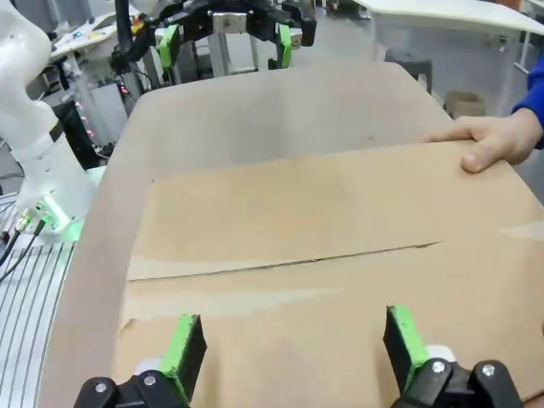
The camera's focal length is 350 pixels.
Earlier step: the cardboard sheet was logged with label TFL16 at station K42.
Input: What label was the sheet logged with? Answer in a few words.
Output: TFL16
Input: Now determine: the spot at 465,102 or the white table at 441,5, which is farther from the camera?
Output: spot at 465,102
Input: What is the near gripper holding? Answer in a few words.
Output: Nothing, its jaws are empty
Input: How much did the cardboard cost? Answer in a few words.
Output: Can't tell from the photo
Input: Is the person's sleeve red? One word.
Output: Blue
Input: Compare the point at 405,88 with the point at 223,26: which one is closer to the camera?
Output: point at 223,26
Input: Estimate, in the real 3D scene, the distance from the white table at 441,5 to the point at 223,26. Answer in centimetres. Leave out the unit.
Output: 150.2
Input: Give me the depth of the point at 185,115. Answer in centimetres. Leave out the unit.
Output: 61.8
